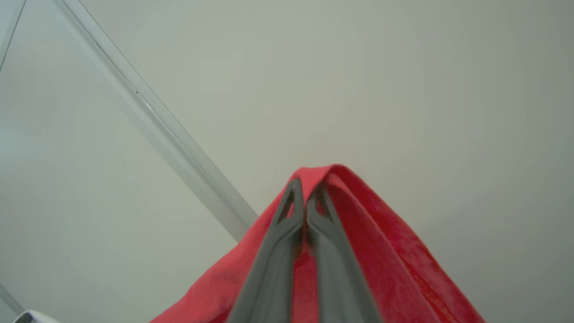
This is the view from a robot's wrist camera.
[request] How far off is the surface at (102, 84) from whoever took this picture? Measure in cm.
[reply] 49.6 cm
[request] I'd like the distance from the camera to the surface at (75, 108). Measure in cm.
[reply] 53.0 cm
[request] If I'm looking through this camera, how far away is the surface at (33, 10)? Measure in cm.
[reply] 50.8 cm
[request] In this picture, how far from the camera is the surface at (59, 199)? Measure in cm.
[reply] 61.6 cm
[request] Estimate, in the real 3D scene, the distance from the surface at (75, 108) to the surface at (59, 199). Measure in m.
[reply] 0.250 m
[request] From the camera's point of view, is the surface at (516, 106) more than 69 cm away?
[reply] No
